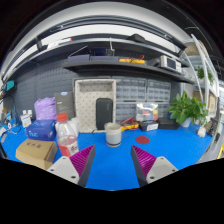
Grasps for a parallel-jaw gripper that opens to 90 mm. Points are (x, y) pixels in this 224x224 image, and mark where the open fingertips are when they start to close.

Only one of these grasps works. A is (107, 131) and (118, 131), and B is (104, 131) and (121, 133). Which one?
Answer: B

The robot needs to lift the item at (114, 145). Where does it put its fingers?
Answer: [[104, 131], [121, 131]]

